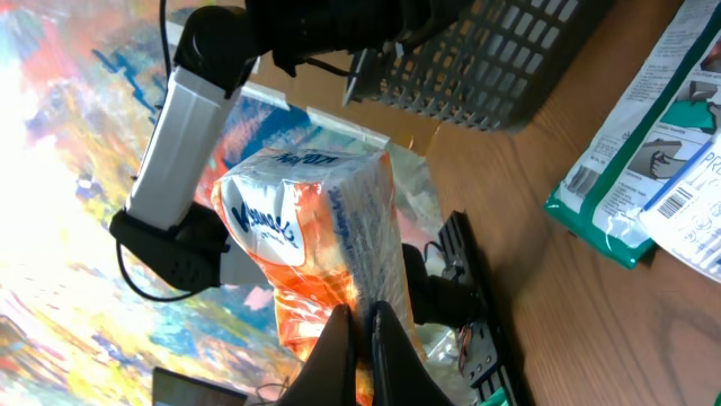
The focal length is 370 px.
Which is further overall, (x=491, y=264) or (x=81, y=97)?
(x=81, y=97)

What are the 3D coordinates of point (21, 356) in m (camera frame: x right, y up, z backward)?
(-1.618, -0.750, -1.750)

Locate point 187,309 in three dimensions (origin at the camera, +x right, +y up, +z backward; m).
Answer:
(-0.692, -0.441, -1.484)

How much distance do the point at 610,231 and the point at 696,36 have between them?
0.628 ft

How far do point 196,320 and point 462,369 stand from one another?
1.355 metres

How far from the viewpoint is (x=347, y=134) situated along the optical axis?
100.5cm

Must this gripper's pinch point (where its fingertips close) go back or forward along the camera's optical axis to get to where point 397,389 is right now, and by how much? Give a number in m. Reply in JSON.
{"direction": "back", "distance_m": 0.038}

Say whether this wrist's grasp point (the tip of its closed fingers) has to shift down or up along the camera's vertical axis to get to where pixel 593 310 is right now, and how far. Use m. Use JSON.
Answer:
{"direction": "down", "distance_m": 0.071}

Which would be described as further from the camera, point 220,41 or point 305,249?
point 220,41

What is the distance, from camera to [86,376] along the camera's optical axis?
5.994 ft

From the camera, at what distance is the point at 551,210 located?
42.9 cm

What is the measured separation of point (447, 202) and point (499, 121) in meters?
0.234

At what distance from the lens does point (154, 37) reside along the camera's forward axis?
89.1 cm

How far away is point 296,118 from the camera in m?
0.987

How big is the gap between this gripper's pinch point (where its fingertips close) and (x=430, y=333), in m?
0.433

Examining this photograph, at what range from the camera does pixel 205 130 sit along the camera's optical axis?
0.358 meters

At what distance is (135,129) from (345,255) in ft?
3.777

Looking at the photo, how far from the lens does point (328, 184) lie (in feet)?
0.266

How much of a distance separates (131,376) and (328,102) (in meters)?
1.760

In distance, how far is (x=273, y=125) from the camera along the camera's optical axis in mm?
1000

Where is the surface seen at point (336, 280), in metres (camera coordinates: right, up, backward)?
(-0.005, -0.019, -0.087)

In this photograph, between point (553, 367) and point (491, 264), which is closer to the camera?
point (553, 367)

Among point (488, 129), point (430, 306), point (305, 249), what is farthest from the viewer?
point (488, 129)

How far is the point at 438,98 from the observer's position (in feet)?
1.732

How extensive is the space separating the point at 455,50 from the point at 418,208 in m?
0.661

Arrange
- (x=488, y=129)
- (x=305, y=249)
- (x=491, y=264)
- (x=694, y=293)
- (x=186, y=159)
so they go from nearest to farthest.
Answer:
(x=305, y=249), (x=694, y=293), (x=186, y=159), (x=491, y=264), (x=488, y=129)

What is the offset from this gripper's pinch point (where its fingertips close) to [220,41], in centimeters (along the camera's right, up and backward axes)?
(-11.8, 17.3, -22.0)
